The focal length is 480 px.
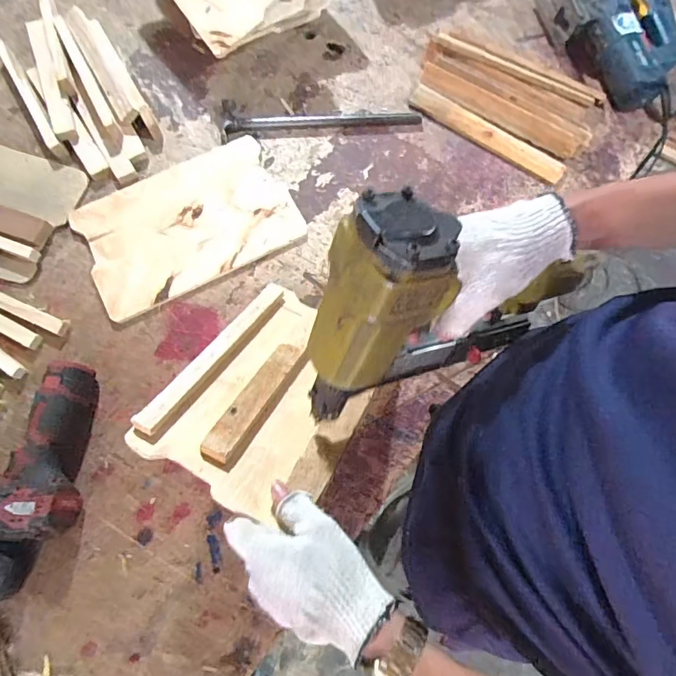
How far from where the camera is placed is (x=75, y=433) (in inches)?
21.95

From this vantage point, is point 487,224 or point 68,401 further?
point 68,401

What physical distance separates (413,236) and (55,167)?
64.0 centimetres

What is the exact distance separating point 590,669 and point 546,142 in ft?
2.113

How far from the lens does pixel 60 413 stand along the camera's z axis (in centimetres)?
54.5

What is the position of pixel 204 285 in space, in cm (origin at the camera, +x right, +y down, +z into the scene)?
(-17.8, -7.0, 64.0)

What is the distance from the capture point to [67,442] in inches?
21.51

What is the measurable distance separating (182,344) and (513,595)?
0.465 meters

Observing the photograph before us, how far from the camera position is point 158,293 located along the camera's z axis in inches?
24.62

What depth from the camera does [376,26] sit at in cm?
77.7

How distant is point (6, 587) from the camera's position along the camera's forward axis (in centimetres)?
50.4

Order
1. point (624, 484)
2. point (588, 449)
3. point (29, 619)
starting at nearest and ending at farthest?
point (624, 484)
point (588, 449)
point (29, 619)

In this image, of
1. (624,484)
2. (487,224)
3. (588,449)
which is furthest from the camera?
(487,224)

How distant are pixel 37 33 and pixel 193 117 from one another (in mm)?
271

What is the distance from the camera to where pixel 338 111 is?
0.730m

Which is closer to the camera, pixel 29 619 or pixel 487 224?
pixel 487 224

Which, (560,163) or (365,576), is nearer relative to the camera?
(365,576)

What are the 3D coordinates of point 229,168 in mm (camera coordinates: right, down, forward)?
(-155, -243, 687)

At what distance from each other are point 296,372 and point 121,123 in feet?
1.547

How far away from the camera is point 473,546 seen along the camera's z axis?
35.9 centimetres

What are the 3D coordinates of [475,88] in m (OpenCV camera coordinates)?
(0.201, -0.366, 0.702)

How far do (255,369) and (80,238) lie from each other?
0.338 m

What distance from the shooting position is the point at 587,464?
0.284 meters
